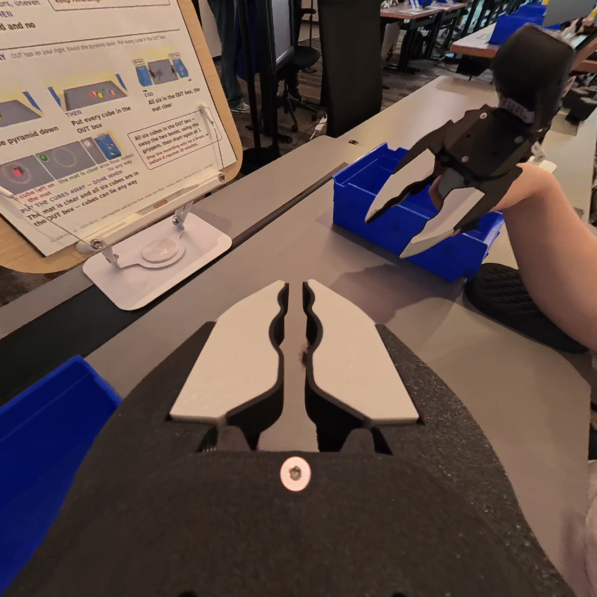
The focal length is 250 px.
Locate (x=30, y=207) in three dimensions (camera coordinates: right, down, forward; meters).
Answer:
(-0.254, -0.086, 0.237)

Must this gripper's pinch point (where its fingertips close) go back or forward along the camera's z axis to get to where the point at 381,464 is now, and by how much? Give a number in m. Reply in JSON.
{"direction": "back", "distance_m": 0.093}

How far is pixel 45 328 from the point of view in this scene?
1.208 feet

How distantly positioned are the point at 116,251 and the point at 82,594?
538 millimetres

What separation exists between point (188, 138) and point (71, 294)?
310 mm

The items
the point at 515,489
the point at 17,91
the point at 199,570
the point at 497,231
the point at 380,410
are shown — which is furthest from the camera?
the point at 497,231

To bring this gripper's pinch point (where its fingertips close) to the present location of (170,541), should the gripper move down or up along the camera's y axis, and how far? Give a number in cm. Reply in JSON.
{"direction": "down", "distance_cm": 4.7}

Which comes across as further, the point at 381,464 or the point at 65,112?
the point at 65,112

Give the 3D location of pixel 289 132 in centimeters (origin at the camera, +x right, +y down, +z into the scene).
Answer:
(-8.7, -168.3, 254.1)

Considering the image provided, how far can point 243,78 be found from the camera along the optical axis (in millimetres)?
2521

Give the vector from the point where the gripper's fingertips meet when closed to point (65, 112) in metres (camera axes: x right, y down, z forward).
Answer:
(-0.230, -0.177, 0.105)

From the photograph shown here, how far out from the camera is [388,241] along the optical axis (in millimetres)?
479

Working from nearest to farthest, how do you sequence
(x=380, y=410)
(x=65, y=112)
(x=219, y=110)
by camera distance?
1. (x=380, y=410)
2. (x=65, y=112)
3. (x=219, y=110)

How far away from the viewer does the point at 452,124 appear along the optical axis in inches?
10.09

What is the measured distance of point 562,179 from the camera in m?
0.761

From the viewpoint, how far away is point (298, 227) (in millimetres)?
532

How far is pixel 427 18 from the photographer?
3.582 metres

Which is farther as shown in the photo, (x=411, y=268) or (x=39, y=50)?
(x=411, y=268)

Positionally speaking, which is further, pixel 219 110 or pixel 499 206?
pixel 219 110

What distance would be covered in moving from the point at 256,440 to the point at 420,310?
1.033ft

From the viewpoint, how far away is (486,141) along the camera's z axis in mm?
240

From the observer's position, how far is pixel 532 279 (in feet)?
1.199

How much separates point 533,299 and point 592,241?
0.101m

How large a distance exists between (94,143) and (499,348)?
58.6 centimetres

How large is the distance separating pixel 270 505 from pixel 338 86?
1370 millimetres

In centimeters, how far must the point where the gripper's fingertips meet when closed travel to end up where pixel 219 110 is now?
36.7

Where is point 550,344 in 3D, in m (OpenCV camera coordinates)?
(0.382, 0.070, 0.380)
